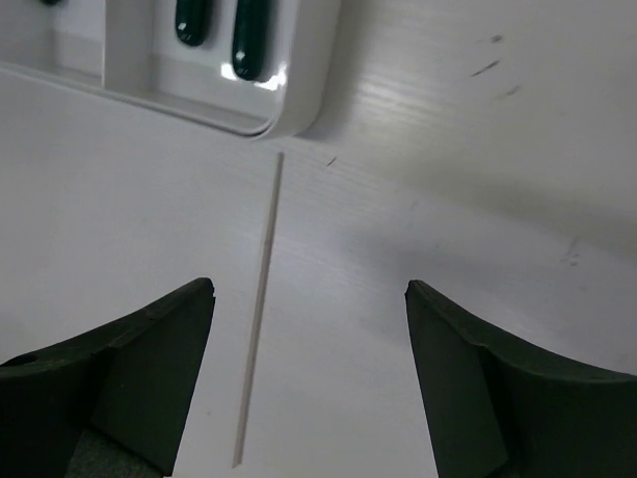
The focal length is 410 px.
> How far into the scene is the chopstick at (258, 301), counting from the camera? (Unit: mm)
248
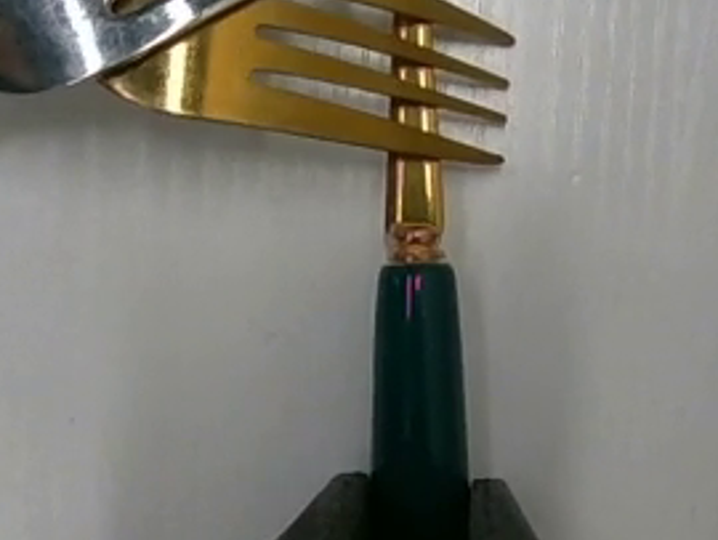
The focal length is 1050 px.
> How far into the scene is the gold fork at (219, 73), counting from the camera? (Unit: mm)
133
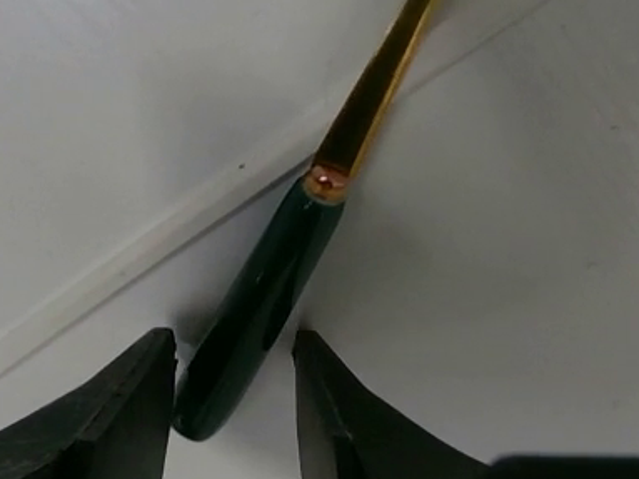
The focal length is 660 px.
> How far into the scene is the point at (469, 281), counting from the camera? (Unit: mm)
132
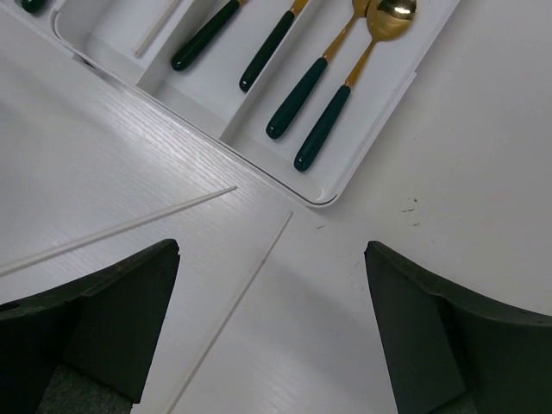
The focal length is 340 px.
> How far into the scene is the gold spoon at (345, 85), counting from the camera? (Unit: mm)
295
